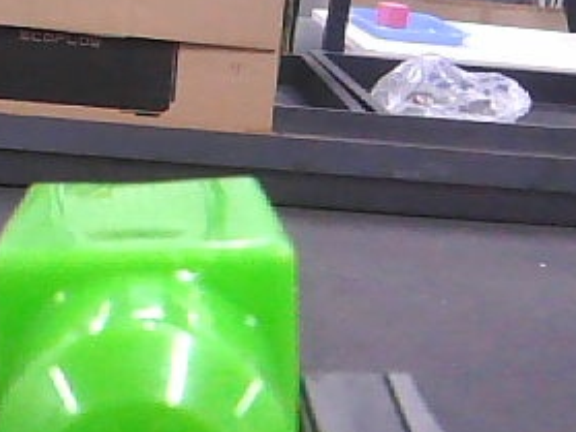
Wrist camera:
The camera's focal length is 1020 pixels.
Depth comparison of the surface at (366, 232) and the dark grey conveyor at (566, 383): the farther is the surface at (366, 232).
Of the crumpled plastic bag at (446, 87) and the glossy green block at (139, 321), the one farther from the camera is the crumpled plastic bag.
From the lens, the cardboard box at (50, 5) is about 95.6 cm away.
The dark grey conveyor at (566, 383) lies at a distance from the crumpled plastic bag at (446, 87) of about 105.6 cm.
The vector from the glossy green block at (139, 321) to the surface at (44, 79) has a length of 93.0 cm.
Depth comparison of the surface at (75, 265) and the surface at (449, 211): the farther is the surface at (449, 211).
